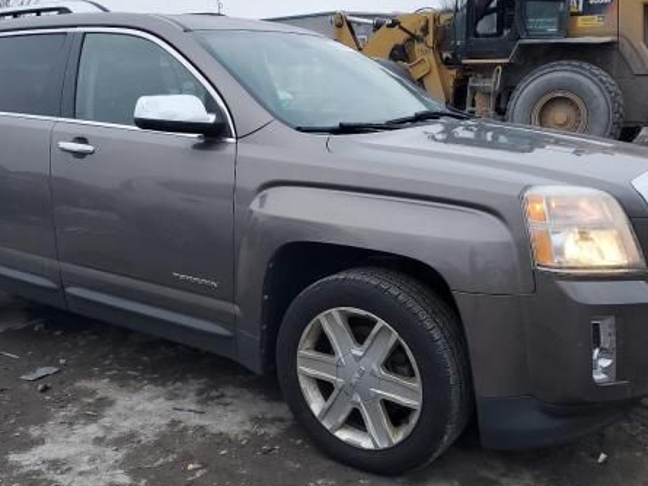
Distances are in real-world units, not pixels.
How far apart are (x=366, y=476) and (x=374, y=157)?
1250 millimetres

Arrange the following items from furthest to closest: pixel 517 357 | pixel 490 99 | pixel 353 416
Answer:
pixel 490 99 → pixel 353 416 → pixel 517 357

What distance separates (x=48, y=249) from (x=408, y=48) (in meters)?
8.44

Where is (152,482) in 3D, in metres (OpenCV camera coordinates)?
(-0.68, 0.95, 2.92)

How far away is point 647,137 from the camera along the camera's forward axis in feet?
47.1

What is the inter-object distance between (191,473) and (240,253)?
91 cm

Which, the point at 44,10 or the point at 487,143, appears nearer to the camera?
the point at 487,143

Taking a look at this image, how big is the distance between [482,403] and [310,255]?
93cm

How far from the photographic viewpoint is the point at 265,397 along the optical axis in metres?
3.64

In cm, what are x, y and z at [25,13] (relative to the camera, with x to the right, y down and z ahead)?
(-186, -143, 454)

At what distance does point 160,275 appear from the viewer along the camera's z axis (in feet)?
11.2

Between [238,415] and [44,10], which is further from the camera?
[44,10]

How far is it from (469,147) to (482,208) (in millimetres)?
476

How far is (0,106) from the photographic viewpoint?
4.07 metres

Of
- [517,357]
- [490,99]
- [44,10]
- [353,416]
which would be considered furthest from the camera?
[490,99]

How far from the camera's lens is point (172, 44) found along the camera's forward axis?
343 centimetres

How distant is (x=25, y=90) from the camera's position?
3983 mm

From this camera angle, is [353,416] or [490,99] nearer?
[353,416]

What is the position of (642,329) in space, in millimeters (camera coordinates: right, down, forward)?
(1070, 291, 2559)

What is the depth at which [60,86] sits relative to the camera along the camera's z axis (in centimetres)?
381

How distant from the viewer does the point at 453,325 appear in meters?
2.75

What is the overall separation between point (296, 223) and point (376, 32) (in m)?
9.32

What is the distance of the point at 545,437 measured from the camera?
2.67m
